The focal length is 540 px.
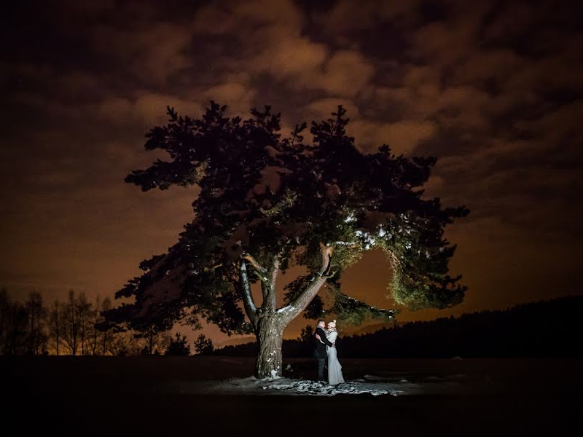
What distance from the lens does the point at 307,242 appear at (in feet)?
78.3

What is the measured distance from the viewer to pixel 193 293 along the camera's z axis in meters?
25.9

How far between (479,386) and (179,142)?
17420 millimetres

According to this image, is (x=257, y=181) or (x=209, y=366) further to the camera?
(x=209, y=366)

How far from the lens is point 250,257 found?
85.6 feet

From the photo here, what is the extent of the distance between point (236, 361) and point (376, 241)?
29574 millimetres

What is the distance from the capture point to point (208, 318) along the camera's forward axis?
29081 millimetres

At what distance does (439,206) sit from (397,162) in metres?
2.83

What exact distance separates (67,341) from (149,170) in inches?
2389

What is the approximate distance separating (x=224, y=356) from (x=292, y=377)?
135 feet

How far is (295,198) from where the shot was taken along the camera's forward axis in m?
23.8

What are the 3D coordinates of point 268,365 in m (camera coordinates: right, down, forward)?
(-1.11, 7.12, 26.11)

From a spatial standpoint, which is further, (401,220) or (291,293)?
(291,293)

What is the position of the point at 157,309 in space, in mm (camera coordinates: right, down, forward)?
(-6026, 4089, 24457)

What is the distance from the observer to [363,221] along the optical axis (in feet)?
75.0

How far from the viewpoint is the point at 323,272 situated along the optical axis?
26.0 m

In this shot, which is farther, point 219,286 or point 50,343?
point 50,343

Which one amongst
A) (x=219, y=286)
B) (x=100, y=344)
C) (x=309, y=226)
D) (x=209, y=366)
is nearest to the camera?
(x=309, y=226)

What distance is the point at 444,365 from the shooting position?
41.2 m

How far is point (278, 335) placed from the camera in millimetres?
26555

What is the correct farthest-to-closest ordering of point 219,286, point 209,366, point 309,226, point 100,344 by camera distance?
1. point 100,344
2. point 209,366
3. point 219,286
4. point 309,226

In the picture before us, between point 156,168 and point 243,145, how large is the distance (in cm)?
440

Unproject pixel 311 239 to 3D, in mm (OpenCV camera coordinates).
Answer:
(875, 939, 23617)
